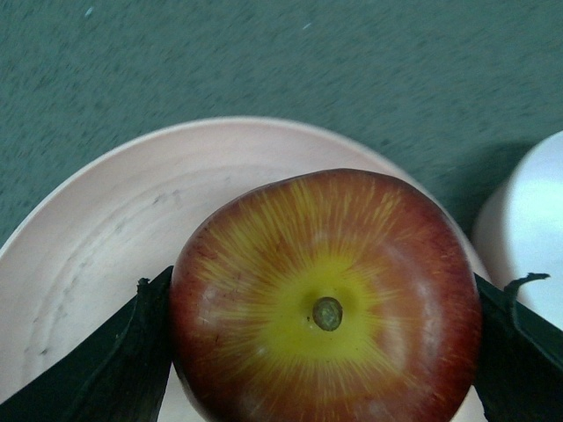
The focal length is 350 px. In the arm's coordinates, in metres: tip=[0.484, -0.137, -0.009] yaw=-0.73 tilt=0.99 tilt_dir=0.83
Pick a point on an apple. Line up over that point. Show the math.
Apple: at (325, 303)
Going straight down, the gripper lands at: (316, 279)
Offset right in the image ≈ -0.002 m
Offset up in the image ≈ -0.013 m
Image right, in the arm's axes = (cos(yaw), sin(yaw)) = (cos(-0.73), sin(-0.73)) = (0.745, -0.667)
Image up, in the arm's axes = (-sin(yaw), cos(yaw)) = (0.667, 0.745)
Move = offset right × image right + offset up × image up = -0.002 × (0.745, -0.667) + (-0.013) × (0.667, 0.745) = (-0.010, -0.008) m
Goal = tip + move = (0.484, -0.137) + (-0.010, -0.008) = (0.474, -0.145) m
Length of the move = √((-0.010)² + (-0.008)²) = 0.013 m
Lined up before the move (within 0.02 m)? 0.013 < 0.02, so yes
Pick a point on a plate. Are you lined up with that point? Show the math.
Plate: at (118, 223)
Going straight down, the gripper lands at: (316, 279)
Offset right in the image ≈ -0.085 m
Offset up in the image ≈ 0.041 m
Image right, in the arm's axes = (cos(yaw), sin(yaw)) = (cos(-0.73), sin(-0.73)) = (0.745, -0.667)
Image up, in the arm's axes = (-sin(yaw), cos(yaw)) = (0.667, 0.745)
Move = offset right × image right + offset up × image up = -0.085 × (0.745, -0.667) + 0.041 × (0.667, 0.745) = (-0.036, 0.087) m
Goal = tip + move = (0.484, -0.137) + (-0.036, 0.087) = (0.448, -0.050) m
Length of the move = √((-0.036)² + 0.087²) = 0.094 m
Lined up (within 0.02 m)? 0.094 ≥ 0.02, so no
